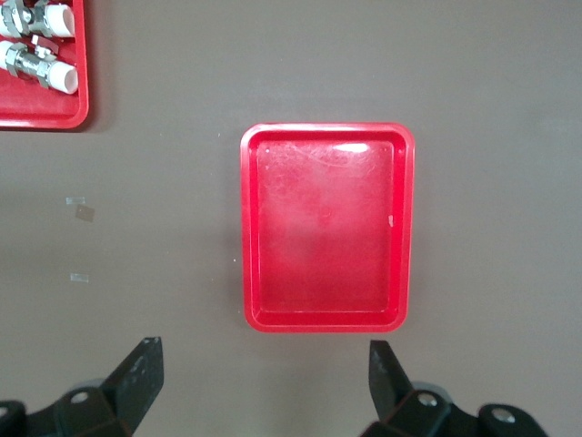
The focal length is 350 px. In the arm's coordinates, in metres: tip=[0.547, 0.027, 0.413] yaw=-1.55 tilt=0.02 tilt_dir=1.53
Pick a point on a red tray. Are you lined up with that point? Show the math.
Red tray: pixel (327, 228)
Where the gripper would land: (289, 227)
Error right in the picture ~ 0.063 m
Error up in the picture ~ -0.001 m
Picture right, in the arm's axes = (cos(yaw), sin(yaw)) = (cos(-1.55), sin(-1.55)) = (0.021, -1.000)
Picture up, in the arm's axes = (-sin(yaw), cos(yaw)) = (1.000, 0.021)
Move = error right * picture right + error up * picture up = 0.063 * (0.021, -1.000) + (-0.001) * (1.000, 0.021) = (0.000, -0.063) m
Goal = tip + move = (0.547, 0.027) + (0.000, -0.063) = (0.547, -0.036) m
Distance to move = sqrt(0.000**2 + (-0.063)**2) = 0.063 m
Lined up (within 0.02 m)? 0.063 >= 0.02, so no
